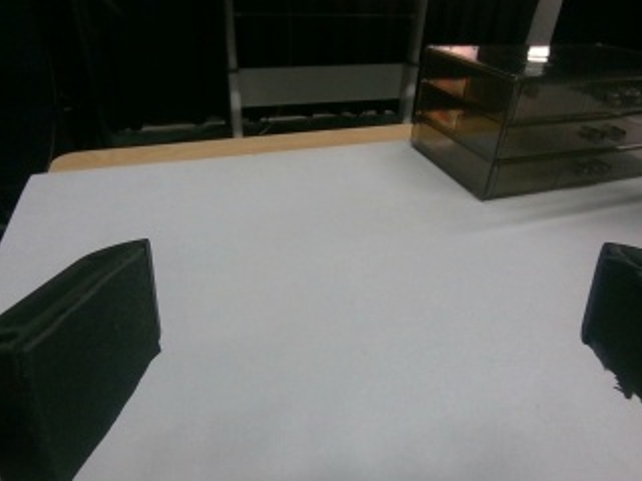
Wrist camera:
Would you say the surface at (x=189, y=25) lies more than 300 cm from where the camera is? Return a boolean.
false
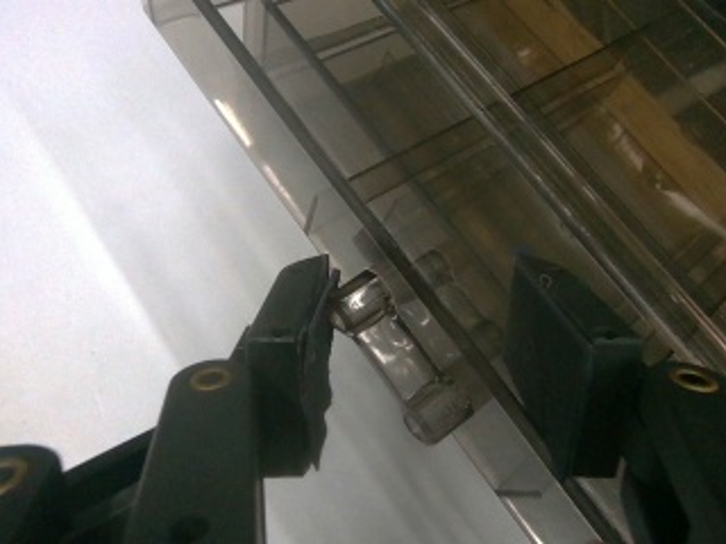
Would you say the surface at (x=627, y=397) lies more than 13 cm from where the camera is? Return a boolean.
false
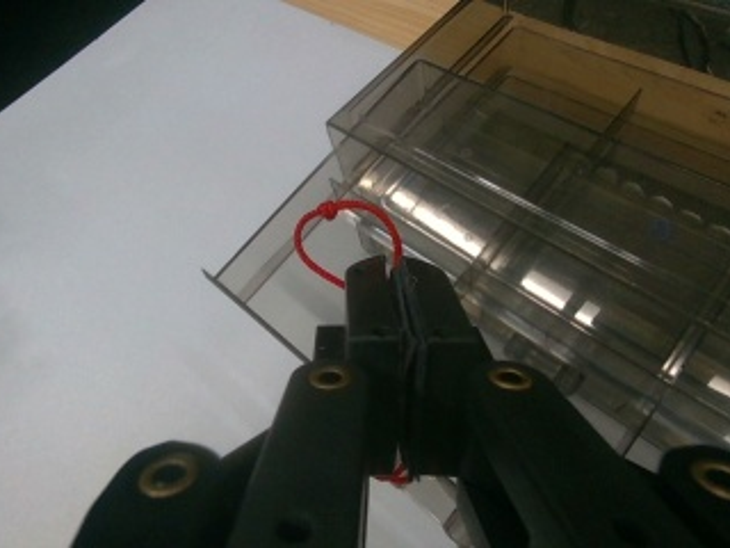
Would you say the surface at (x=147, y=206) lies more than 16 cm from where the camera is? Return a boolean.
true
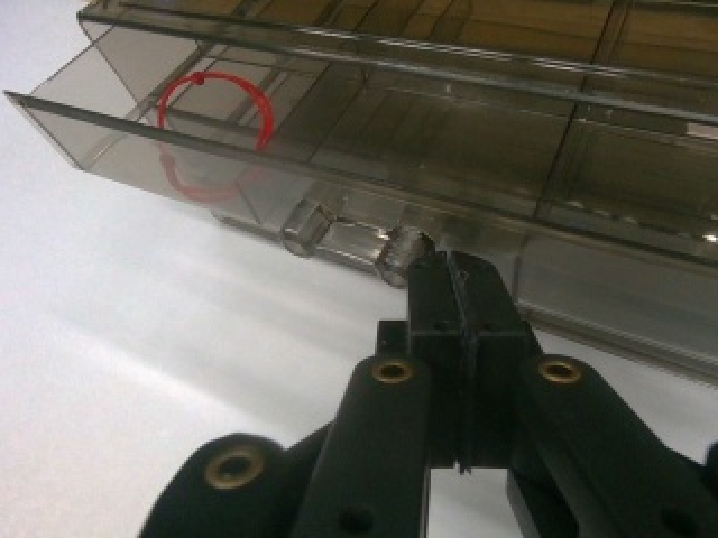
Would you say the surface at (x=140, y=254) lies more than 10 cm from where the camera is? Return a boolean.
true
